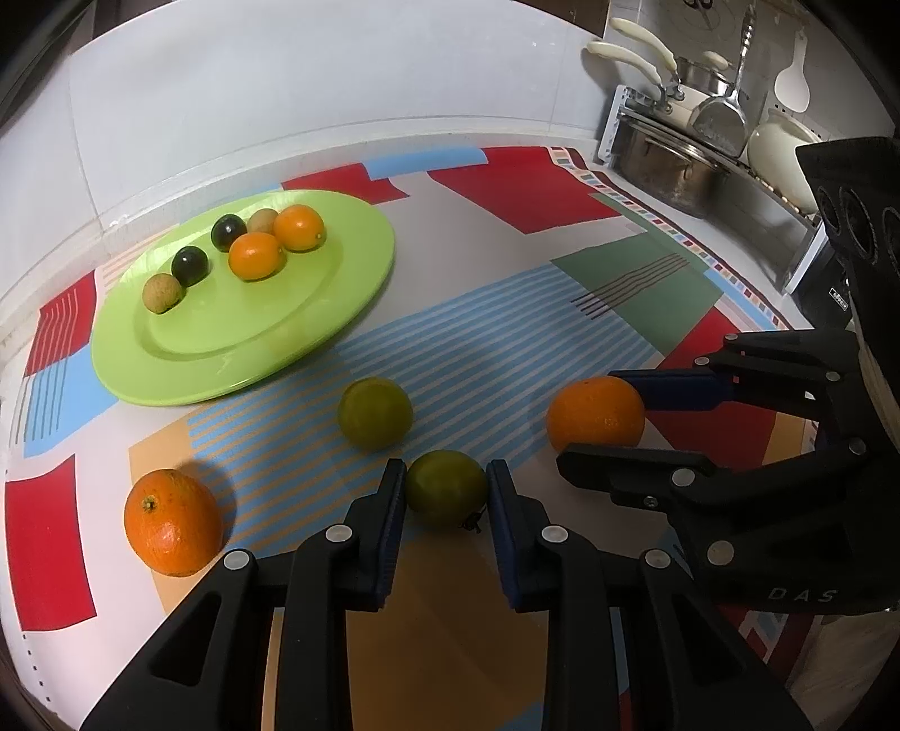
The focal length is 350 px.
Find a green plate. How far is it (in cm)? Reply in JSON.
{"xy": [232, 331], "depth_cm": 16.4}
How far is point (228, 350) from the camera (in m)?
0.15
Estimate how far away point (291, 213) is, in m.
0.19
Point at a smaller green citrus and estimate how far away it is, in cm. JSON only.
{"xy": [373, 409], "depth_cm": 12.4}
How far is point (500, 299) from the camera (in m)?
0.20
